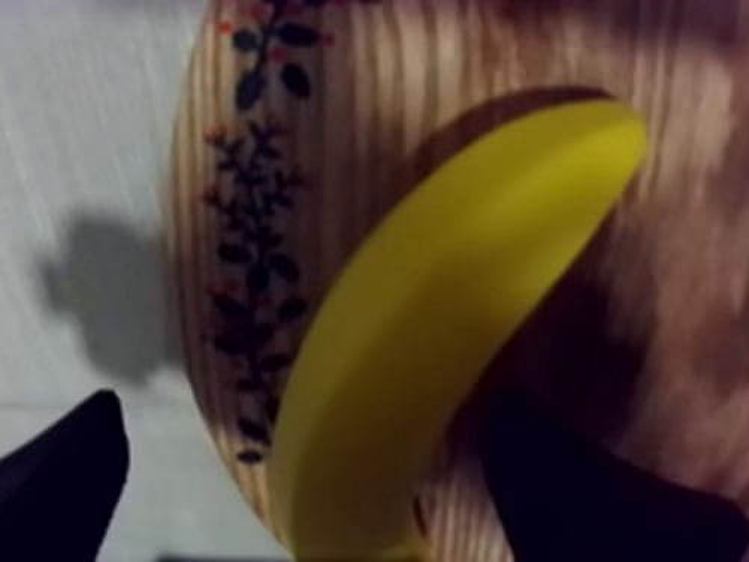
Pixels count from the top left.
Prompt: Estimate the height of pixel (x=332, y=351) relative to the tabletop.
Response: 38 mm.

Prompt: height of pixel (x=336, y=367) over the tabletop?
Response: 40 mm.

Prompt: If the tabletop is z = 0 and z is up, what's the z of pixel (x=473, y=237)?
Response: 34 mm.

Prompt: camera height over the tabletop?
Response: 124 mm.

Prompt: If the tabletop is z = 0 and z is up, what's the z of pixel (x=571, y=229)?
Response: 27 mm.

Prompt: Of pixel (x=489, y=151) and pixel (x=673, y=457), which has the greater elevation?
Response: Pixel (x=489, y=151).

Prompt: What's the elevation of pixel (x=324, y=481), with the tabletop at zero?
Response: 42 mm.

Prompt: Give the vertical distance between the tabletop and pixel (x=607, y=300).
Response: 0 mm.

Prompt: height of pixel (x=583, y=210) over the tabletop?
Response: 25 mm.

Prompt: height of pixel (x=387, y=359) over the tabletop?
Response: 40 mm.

